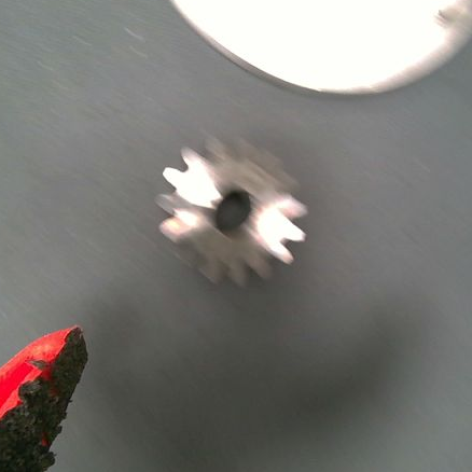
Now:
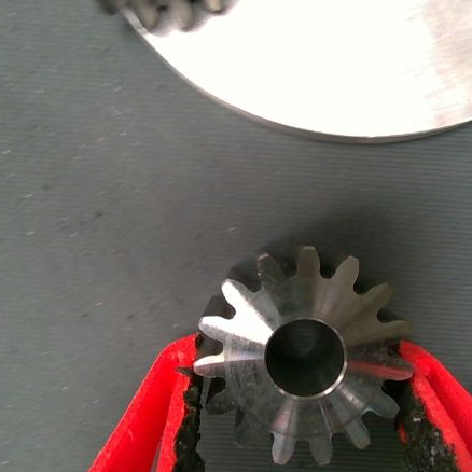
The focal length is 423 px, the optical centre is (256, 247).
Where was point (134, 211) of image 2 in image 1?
[137, 110]
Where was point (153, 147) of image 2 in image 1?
[156, 65]
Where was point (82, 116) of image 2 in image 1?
[105, 32]
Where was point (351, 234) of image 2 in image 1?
[287, 151]
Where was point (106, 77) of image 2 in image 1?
[127, 6]
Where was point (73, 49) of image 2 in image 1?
out of view
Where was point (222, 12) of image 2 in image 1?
out of view
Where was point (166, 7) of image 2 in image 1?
out of view
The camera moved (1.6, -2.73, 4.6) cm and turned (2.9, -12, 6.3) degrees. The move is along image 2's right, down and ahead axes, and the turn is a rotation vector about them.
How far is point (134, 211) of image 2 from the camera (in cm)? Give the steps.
In image 1: (137, 110)
Lens distortion: small
With the camera's turn undone = (137, 110) rotated by (-2.9, 12, -6.3) degrees = (217, 146)
Parallax in x = 217 − 134 = 83 px
Pixels from centre = 217 − 256 = -39 px
Depth = (focal length × move right − pixels from centre × move ahead) ÷ parallax = (423 × 1.6 − (-39) × 4.6) ÷ 83 = (676.8 − (-179.4)) ÷ 83 = 856.2 ÷ 83 = 10.3 cm
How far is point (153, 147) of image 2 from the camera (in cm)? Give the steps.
In image 1: (156, 65)
Lens distortion: small
With the camera's turn undone = (156, 65) rotated by (-2.9, 12, -6.3) degrees = (230, 102)
Parallax in x = 230 − 153 = 77 px
Pixels from centre = 230 − 256 = -26 px
Depth = (focal length × move right − pixels from centre × move ahead) ÷ parallax = (423 × 1.6 − (-26) × 4.6) ÷ 77 = (676.8 − (-119.6)) ÷ 77 = 796.4 ÷ 77 = 10.3 cm
